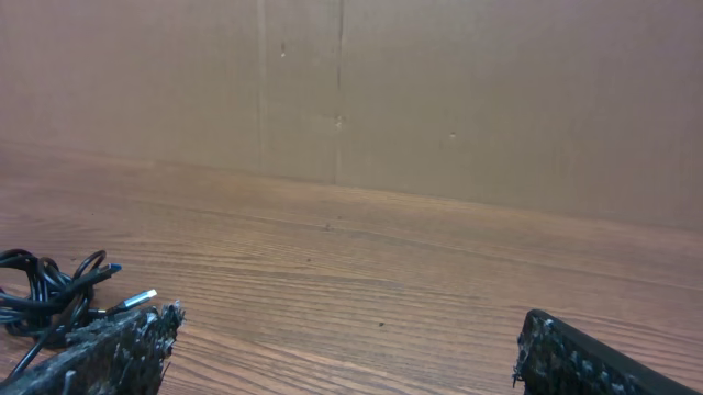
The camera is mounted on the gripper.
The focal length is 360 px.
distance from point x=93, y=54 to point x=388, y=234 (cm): 66.4
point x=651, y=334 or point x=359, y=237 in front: point x=651, y=334
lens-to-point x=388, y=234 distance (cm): 50.1
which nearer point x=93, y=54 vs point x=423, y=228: point x=423, y=228
